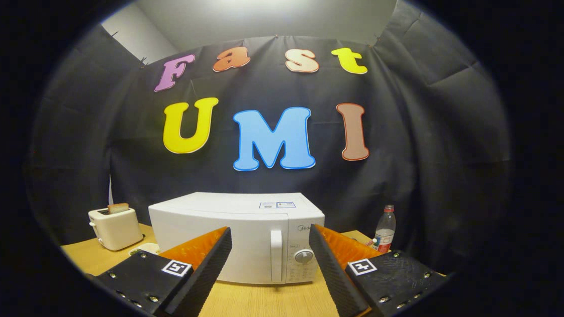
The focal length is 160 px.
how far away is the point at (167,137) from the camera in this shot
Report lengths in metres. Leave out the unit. 0.664
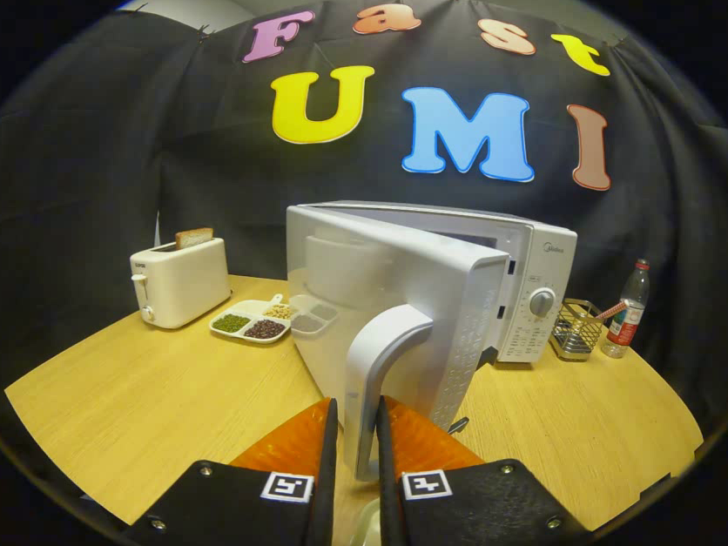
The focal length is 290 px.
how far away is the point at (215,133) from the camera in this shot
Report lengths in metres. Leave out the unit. 0.705
